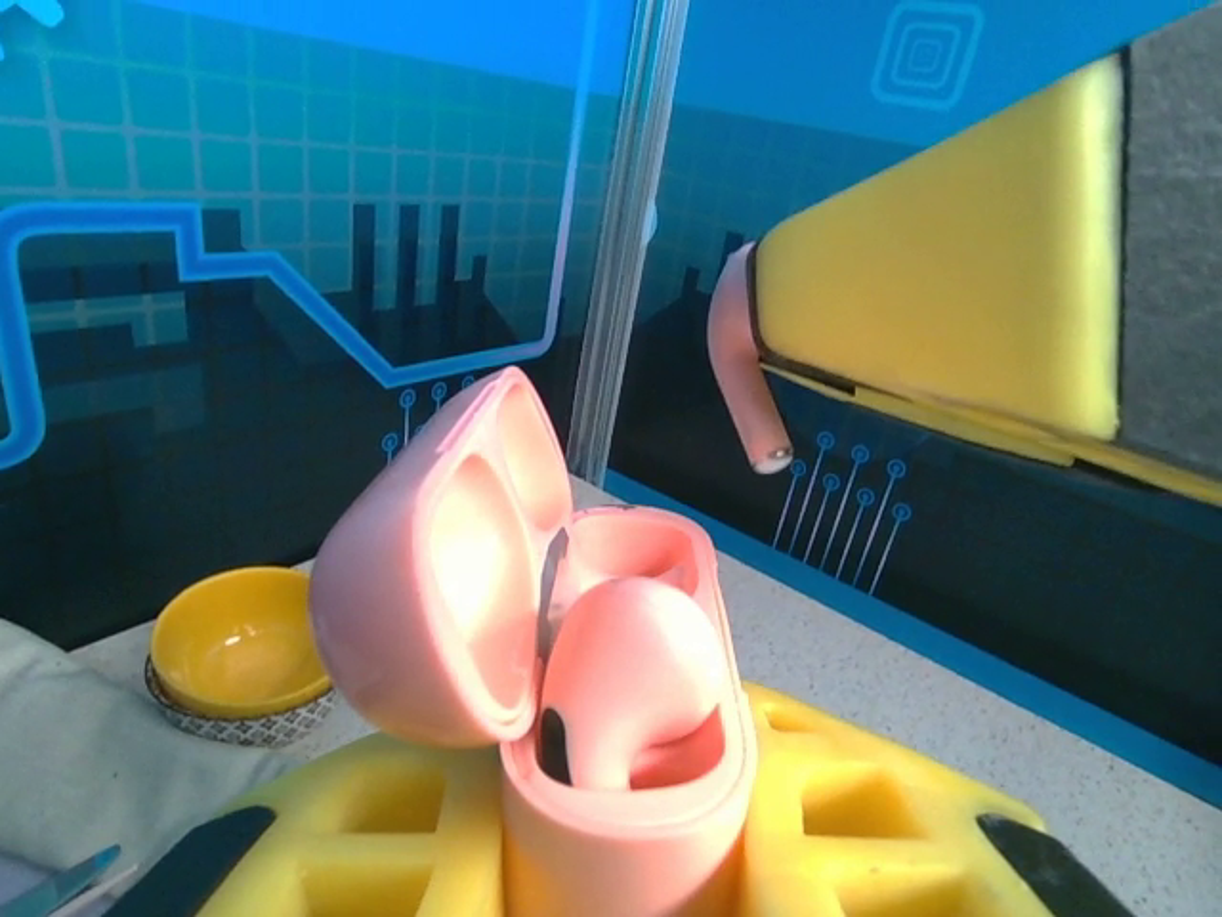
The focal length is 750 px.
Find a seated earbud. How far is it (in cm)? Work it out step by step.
Pixel: (634, 679)
Edges: (632, 579), (632, 765)
Size in pixels = 765 - 579 = 186 px
True size ≈ 1.5 cm
Depth = focal length · true size / size in pixels = 750 · 1.5 / 186 = 6.0 cm
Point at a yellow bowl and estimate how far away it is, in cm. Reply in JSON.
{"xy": [231, 650], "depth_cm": 46.7}
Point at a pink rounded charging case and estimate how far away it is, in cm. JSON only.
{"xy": [426, 574], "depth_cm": 4.8}
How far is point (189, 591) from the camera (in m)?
0.45
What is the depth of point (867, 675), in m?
0.62
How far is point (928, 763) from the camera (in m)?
0.07
